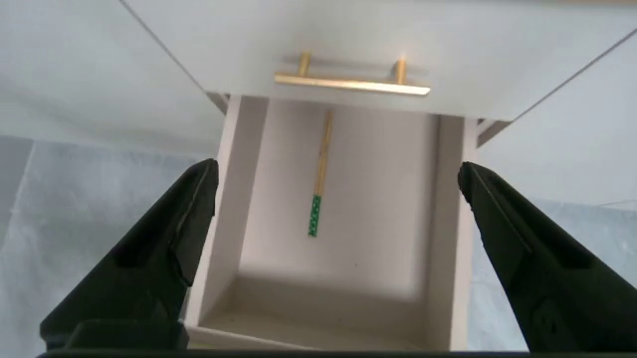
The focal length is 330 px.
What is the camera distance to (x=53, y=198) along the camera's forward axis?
1.01m

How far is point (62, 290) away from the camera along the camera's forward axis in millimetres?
964

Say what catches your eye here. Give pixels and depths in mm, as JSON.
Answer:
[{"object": "chopsticks", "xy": [318, 184], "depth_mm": 603}]

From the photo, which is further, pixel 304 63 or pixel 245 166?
pixel 245 166

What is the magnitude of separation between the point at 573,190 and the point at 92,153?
51.03 inches

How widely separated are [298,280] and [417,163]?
0.30 metres

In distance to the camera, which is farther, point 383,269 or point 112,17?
point 383,269

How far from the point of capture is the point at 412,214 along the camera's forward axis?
0.58m

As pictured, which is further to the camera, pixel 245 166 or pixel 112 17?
pixel 245 166

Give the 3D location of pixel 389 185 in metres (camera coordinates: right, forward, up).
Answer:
(0.131, 0.594, -0.013)

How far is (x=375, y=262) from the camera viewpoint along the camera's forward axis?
57.8cm

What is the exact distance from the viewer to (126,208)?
3.225 ft

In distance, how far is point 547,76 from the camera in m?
0.28

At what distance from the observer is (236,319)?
52.6 cm

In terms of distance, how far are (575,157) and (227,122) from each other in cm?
51.2

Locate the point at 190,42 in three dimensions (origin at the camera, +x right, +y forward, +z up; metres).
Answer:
(-0.116, 0.299, 0.125)

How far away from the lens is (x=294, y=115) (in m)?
0.62

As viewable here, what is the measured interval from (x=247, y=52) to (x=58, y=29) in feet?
0.59
